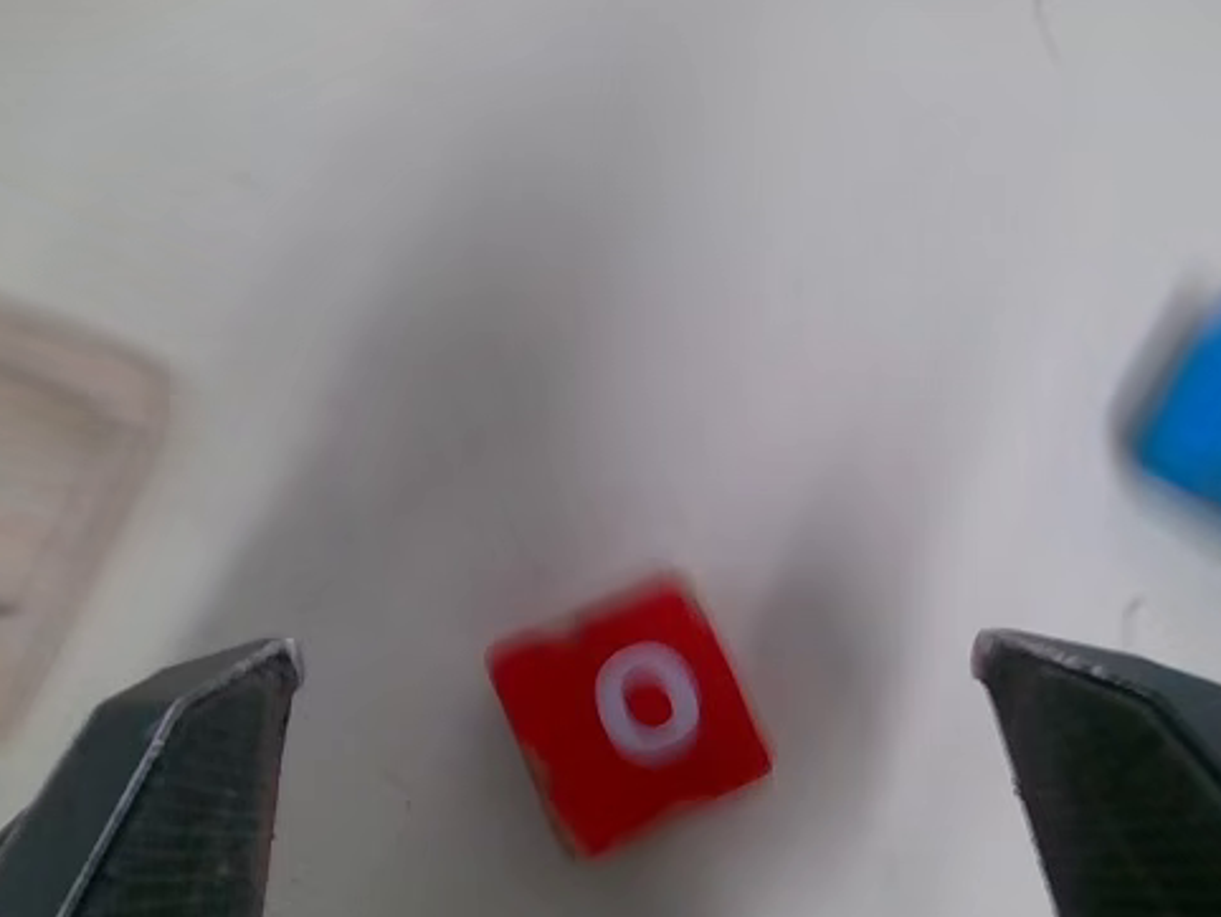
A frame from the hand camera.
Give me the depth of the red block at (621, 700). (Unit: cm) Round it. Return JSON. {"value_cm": 13}
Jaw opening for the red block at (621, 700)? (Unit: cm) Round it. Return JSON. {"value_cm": 3}
